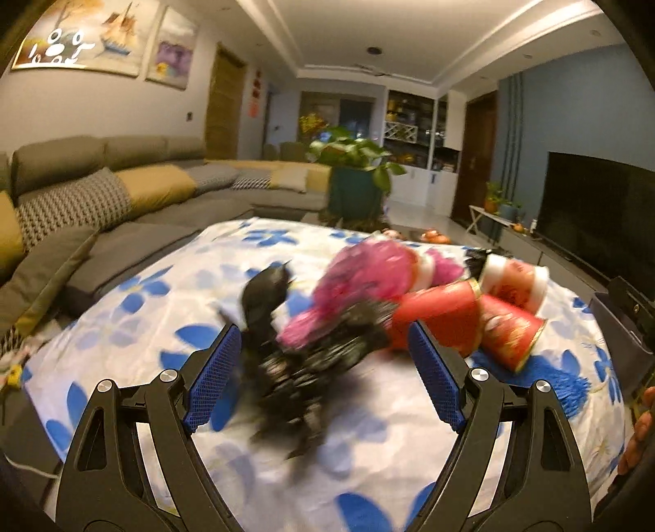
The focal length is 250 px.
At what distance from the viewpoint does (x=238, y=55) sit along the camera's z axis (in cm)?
238.9

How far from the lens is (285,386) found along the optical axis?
135 millimetres

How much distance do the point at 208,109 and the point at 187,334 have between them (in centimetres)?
308.1

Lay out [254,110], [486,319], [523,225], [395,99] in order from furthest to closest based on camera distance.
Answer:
1. [395,99]
2. [254,110]
3. [523,225]
4. [486,319]

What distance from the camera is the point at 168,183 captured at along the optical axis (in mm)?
1315

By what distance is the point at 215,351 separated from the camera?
0.087 metres

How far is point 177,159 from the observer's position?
5.693 feet

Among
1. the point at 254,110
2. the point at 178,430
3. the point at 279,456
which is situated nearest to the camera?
the point at 178,430

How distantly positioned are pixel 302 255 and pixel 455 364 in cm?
30.0

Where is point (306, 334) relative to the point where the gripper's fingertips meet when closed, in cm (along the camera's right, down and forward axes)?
(-1.6, 2.9, 7.9)

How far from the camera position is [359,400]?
0.560 ft

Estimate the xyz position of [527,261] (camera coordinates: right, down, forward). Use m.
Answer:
(1.755, 0.003, 1.649)

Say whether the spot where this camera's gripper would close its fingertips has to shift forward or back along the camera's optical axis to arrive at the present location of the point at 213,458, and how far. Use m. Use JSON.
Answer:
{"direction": "back", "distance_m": 0.023}

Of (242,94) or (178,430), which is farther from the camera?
(242,94)

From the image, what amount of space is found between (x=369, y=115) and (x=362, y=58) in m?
1.342

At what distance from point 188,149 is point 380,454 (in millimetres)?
2423

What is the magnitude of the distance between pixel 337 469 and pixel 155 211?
1.568 m

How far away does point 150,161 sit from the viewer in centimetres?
140.0

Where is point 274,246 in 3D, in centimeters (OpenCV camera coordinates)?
(-7.9, -2.2, 38.0)

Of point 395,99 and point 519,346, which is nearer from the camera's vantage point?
point 519,346

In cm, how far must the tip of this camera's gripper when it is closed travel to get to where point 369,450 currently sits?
9.9

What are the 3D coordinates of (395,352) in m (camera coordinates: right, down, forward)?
(0.068, 0.089, 0.223)

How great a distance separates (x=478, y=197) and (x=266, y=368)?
13.440 feet

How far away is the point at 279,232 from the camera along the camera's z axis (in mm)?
461

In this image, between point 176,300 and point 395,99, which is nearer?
point 176,300

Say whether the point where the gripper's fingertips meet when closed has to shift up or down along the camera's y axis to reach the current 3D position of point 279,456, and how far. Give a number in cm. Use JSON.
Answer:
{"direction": "down", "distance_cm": 9.1}

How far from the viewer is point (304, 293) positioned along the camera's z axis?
281mm
